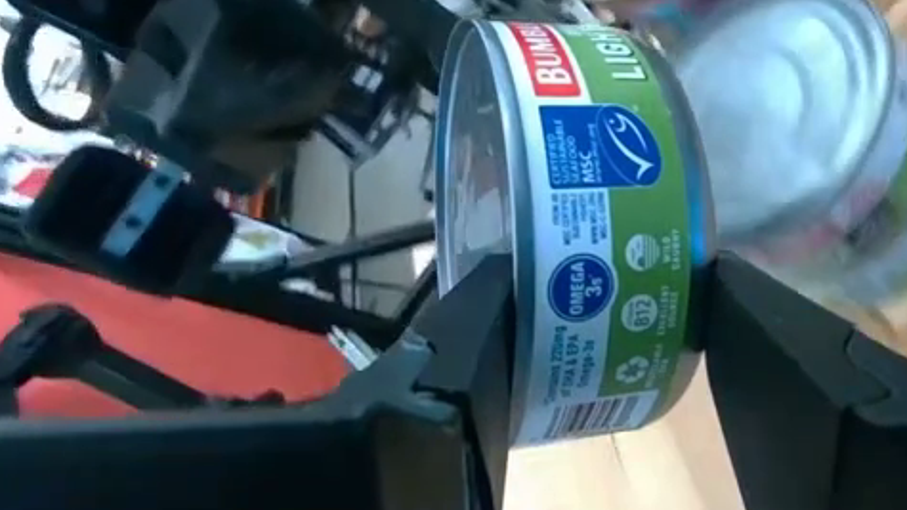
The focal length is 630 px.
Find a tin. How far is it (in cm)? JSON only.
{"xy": [573, 190], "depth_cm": 9.2}
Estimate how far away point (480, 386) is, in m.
0.07
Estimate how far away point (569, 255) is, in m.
0.09
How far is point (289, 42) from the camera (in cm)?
21.3
